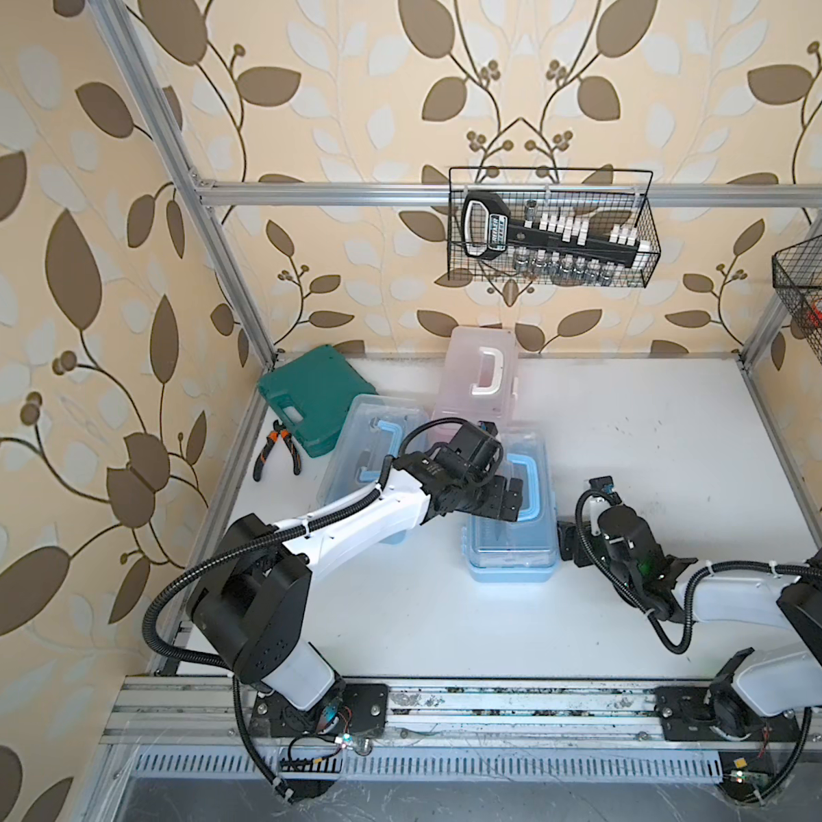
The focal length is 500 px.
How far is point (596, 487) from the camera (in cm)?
80.8
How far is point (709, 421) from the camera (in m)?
1.107
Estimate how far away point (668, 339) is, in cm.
121.3
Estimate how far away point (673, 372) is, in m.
1.203
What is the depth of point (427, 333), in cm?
121.6
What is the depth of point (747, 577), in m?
0.552
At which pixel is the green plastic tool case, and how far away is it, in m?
(321, 385), 1.112 m
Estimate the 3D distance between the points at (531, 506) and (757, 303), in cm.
73.8
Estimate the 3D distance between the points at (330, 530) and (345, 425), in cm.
47.3
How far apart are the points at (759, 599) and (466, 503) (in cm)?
36.8
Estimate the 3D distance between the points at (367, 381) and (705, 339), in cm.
81.2
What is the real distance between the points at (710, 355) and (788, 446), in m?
0.279
